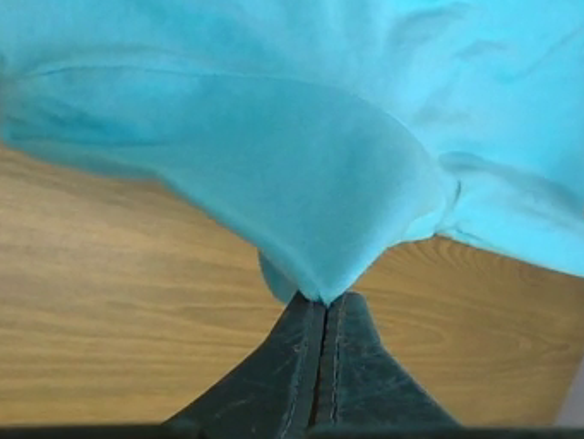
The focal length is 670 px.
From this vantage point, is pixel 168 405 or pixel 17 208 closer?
pixel 17 208

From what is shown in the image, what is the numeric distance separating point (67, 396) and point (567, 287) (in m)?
0.54

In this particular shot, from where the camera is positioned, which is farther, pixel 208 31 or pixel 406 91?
pixel 406 91

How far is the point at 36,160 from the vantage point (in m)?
0.28

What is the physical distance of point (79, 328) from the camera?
0.32m

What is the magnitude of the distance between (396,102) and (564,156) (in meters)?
0.26

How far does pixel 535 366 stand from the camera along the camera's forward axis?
2.322ft

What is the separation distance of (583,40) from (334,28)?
0.29 meters

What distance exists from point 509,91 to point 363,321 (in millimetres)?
416

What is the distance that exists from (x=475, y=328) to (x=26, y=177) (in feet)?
1.38

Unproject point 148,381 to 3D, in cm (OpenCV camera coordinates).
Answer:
(-7.5, 8.6, 36.2)

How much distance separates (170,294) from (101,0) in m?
0.15

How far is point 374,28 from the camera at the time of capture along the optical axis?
366mm

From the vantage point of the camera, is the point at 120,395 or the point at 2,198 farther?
the point at 120,395

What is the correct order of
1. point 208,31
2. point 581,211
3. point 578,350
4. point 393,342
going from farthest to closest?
1. point 578,350
2. point 581,211
3. point 393,342
4. point 208,31

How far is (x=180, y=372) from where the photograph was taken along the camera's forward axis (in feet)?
1.23

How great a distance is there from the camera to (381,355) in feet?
0.33

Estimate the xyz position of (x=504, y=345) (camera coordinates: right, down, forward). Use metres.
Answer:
(0.208, 0.123, 0.636)

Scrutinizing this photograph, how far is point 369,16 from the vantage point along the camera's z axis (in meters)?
0.36

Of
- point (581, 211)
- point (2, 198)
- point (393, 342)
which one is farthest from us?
point (581, 211)

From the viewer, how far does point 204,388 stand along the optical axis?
1.281 ft

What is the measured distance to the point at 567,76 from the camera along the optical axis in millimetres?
538

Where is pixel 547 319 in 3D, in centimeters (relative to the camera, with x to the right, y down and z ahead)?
(27.1, 10.6, 68.7)
